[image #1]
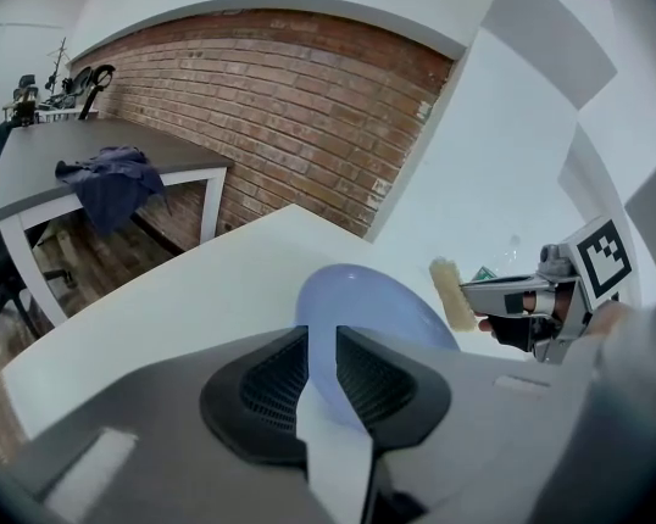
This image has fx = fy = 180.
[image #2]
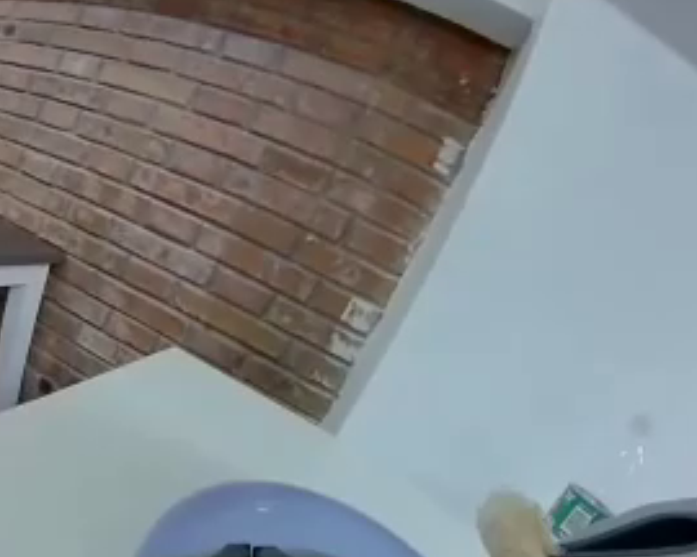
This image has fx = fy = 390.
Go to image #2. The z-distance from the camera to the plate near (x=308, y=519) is 265 mm.
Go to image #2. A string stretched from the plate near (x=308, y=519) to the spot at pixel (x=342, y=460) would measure 186 mm.
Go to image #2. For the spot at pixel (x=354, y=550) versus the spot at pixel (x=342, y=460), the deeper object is the spot at pixel (x=342, y=460).
